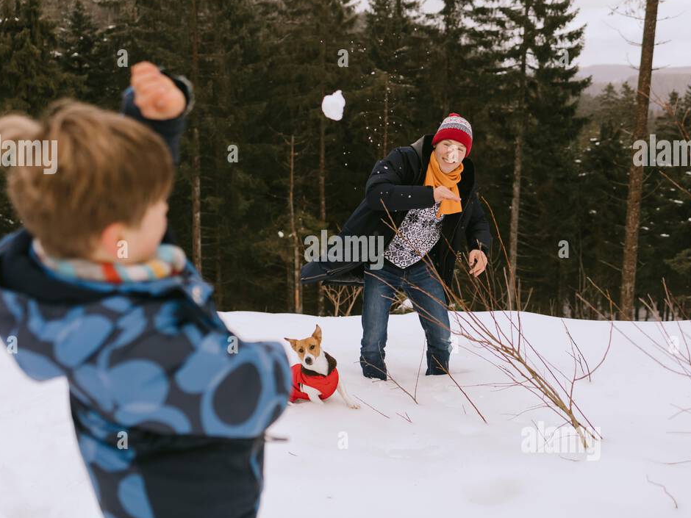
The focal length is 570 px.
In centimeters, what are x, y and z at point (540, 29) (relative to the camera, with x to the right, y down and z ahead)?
(669, -786, 2005)

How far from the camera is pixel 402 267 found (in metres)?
4.16

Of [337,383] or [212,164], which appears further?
[212,164]

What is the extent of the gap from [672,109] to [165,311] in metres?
2.33

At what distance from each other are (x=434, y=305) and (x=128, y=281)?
317cm

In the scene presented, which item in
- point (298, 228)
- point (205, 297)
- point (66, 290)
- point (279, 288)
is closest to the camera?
point (66, 290)

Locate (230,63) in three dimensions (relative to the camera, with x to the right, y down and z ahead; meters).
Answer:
(-3.91, -6.62, 19.78)

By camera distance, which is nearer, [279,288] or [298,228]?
[298,228]

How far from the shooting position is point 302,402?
3.60 metres

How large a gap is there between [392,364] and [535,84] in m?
18.9

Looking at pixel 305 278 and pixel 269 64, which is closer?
pixel 305 278

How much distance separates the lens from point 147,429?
3.89 feet

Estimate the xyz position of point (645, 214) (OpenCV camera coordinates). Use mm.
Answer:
(13255, -1929, 25524)

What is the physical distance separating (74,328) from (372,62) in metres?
21.7

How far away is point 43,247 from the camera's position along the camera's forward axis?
1.09 m

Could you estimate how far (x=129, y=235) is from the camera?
113cm

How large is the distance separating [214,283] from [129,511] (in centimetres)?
2067

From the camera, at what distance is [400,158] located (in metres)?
4.10

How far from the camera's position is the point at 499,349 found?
10.6 ft

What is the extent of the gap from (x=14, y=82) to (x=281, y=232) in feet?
30.7

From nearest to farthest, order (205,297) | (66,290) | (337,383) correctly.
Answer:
1. (66,290)
2. (205,297)
3. (337,383)

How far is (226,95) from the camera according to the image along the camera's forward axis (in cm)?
1905

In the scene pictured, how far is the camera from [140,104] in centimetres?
150
